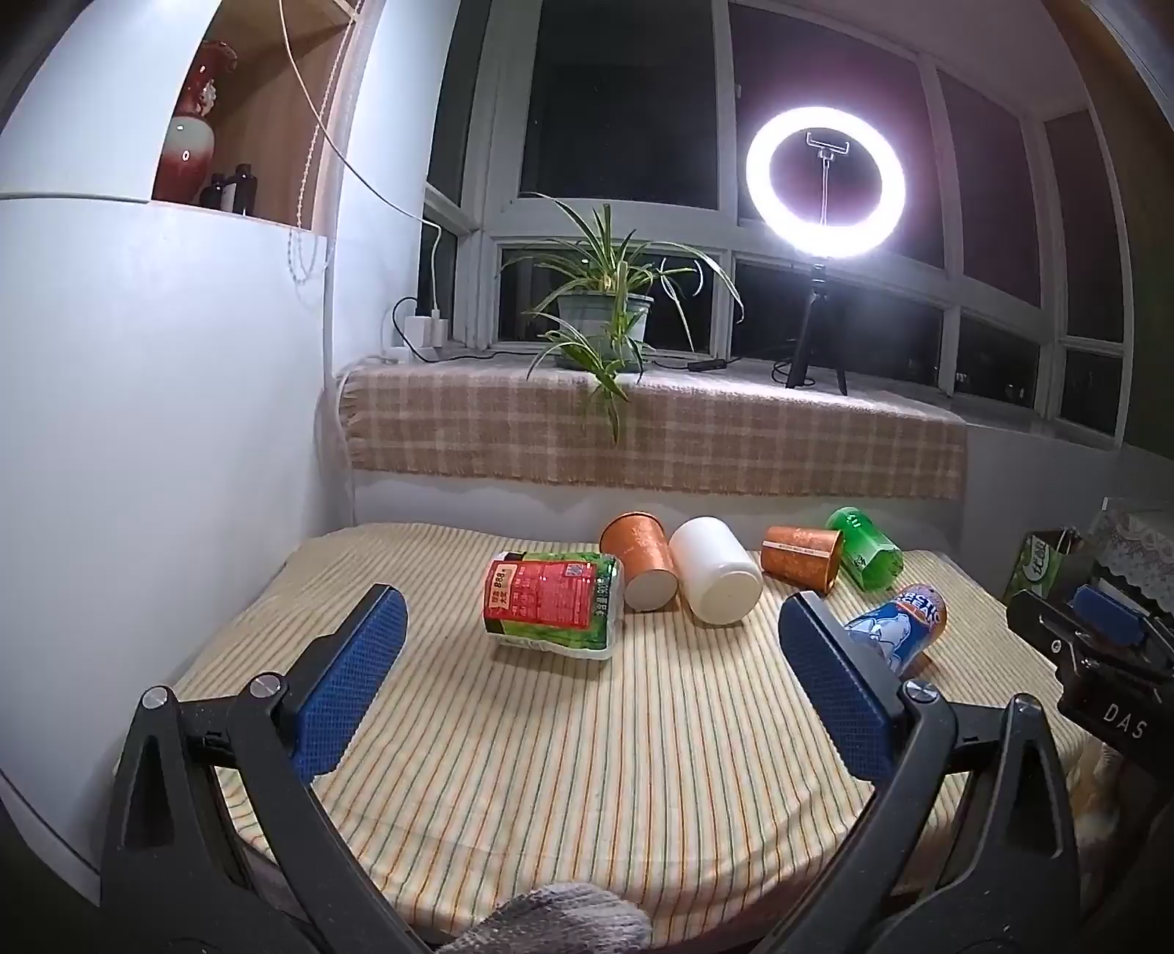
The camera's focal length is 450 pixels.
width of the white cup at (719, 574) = 0.068 m
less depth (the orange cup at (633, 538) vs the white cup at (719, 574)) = the white cup
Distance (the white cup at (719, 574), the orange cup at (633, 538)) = 0.095 m
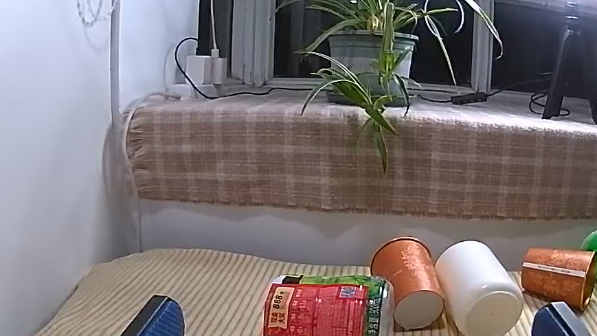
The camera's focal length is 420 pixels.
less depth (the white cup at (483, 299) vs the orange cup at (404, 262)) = the white cup
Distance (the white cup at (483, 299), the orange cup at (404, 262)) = 0.095 m
